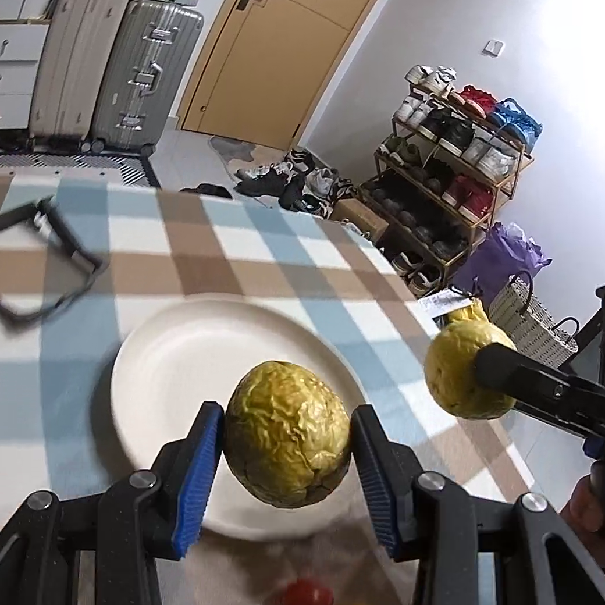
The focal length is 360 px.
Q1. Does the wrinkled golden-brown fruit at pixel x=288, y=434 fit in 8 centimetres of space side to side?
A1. Yep

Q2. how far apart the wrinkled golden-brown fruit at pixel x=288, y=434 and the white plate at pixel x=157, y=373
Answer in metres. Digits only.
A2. 0.176

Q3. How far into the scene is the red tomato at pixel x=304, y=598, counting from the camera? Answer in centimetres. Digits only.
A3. 15.7

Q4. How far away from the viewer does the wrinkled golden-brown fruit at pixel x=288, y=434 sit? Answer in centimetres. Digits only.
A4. 9.8

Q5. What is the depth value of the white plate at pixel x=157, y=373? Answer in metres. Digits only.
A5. 0.246

